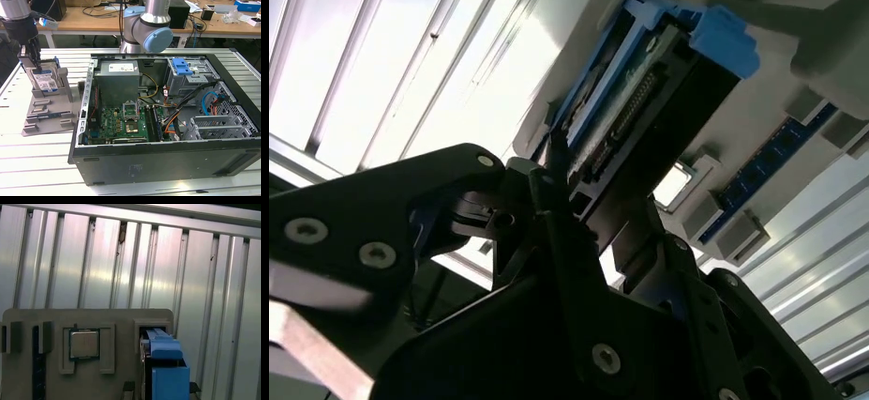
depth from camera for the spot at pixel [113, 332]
Around 26.8cm.
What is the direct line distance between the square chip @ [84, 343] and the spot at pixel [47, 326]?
Best guess: 4.7cm.
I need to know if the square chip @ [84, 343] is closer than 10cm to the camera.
No
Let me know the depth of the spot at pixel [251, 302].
It's about 27.8cm away.
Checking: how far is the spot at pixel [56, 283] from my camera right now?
Roughly 28.6cm from the viewpoint.
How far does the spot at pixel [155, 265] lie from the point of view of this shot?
That's 28.3cm.
